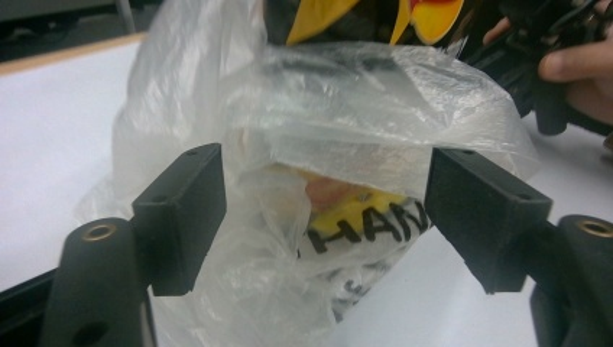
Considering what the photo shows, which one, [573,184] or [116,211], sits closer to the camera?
[116,211]

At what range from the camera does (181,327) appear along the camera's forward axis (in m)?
0.158

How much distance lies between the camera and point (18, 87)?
28.4 cm

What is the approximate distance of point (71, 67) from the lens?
320 millimetres

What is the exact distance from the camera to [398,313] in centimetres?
18.4

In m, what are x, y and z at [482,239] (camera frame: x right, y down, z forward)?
(0.047, 0.017, 0.083)

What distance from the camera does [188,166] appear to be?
0.301ft

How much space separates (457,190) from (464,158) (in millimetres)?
10

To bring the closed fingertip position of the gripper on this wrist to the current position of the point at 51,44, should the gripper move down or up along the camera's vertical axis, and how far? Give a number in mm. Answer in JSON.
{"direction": "up", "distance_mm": 665}

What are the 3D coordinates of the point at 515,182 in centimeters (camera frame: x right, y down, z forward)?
(5.4, 0.2, 8.0)

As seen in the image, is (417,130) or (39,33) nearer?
(417,130)

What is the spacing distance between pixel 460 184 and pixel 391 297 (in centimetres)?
12.3

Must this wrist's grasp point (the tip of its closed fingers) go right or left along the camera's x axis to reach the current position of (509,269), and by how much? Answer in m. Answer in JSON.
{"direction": "right", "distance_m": 0.041}

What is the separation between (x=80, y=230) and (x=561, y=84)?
0.330 metres

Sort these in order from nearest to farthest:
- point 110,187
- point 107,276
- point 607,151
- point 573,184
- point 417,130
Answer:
point 107,276 < point 417,130 < point 110,187 < point 573,184 < point 607,151

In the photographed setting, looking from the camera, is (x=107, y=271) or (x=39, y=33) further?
(x=39, y=33)

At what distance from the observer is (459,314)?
18.9 centimetres

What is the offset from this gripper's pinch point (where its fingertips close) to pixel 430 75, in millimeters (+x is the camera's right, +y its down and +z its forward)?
(53, -52, 47)

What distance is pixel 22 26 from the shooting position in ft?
5.254

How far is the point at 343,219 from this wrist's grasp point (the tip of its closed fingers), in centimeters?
9.1

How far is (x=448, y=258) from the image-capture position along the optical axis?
217 mm

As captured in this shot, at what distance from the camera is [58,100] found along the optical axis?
0.279 meters

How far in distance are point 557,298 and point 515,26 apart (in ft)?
0.903

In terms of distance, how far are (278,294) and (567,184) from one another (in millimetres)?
295

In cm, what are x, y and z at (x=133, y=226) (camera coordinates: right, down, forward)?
(-4.1, 1.3, 7.5)

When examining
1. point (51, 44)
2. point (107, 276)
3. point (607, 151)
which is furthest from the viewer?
point (51, 44)

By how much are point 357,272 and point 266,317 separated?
0.060 m
